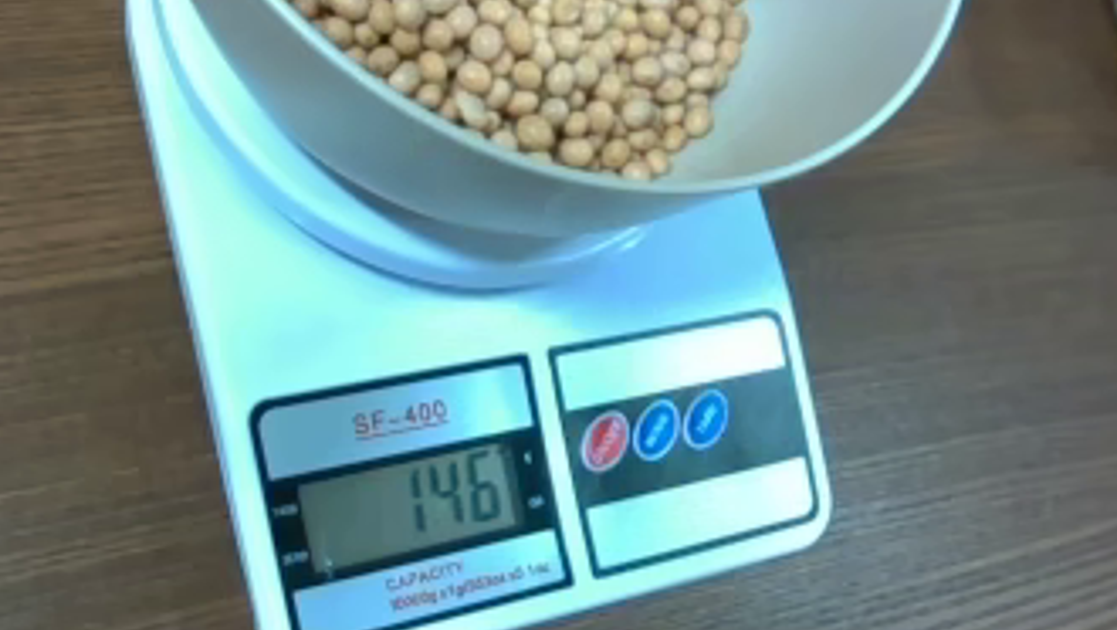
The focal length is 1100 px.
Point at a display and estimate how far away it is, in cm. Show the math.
Pixel: (390, 513)
Edge pixels: (306, 532), (516, 480)
Size in pixels = √((516 - 306)² + (532 - 480)²) = 216 px
True size ≈ 5.1 cm
Distance = focal length × true size / size in pixels = 1100 × 5.1 / 216 = 26.0 cm
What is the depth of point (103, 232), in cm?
25.8
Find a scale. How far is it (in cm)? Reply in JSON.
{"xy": [519, 438], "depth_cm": 25.7}
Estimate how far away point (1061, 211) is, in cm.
35.0
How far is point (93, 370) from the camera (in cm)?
25.2
